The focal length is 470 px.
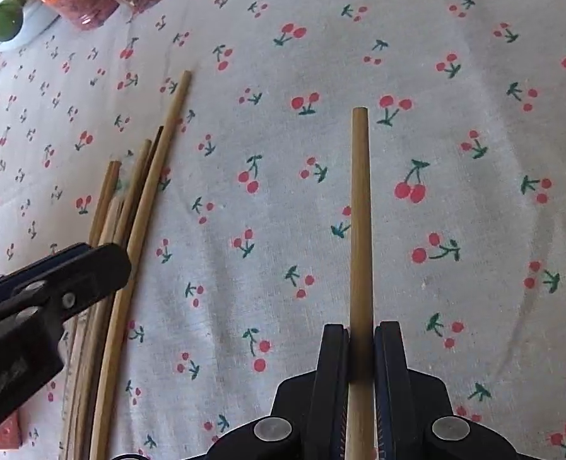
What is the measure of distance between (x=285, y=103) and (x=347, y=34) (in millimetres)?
45

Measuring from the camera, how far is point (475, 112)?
171 mm

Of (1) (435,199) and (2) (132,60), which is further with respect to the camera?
(2) (132,60)

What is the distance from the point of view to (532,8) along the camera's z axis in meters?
0.169

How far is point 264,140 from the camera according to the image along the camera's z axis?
0.712 ft

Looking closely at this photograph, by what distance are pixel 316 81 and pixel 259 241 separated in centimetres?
7.8

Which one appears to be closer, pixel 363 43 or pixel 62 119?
pixel 363 43

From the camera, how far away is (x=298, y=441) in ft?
0.218

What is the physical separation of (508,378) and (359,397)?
0.074 metres

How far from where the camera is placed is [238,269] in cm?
20.5

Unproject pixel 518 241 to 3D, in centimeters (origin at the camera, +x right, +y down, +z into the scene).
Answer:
(8.3, 0.4, 15.1)

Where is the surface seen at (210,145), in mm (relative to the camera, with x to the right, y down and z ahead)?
(-37, -42, 232)

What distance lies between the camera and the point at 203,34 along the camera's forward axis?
0.259 m

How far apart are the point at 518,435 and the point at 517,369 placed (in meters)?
0.024

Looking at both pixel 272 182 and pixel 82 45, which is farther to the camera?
pixel 82 45

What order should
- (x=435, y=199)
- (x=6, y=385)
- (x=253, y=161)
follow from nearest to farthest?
(x=6, y=385), (x=435, y=199), (x=253, y=161)

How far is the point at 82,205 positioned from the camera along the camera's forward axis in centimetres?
27.0

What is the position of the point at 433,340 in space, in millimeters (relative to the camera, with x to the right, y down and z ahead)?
(52, 40, 158)

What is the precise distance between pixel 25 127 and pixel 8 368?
0.943 feet

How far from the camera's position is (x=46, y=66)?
13.51 inches

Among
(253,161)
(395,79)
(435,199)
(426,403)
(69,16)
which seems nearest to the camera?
(426,403)

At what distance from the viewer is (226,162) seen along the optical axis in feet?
0.734

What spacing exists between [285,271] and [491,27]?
5.42 inches
